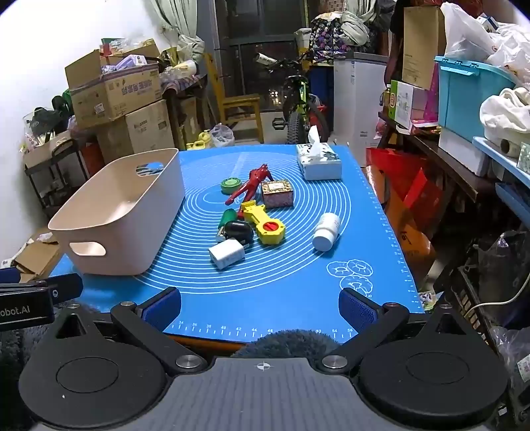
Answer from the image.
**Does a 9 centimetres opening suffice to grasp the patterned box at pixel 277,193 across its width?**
Yes

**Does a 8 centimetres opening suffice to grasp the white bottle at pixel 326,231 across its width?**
Yes

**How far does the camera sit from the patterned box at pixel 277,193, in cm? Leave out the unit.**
47.9

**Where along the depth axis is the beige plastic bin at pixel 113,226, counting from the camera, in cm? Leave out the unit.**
29.8

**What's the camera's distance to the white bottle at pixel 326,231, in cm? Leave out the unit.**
37.9

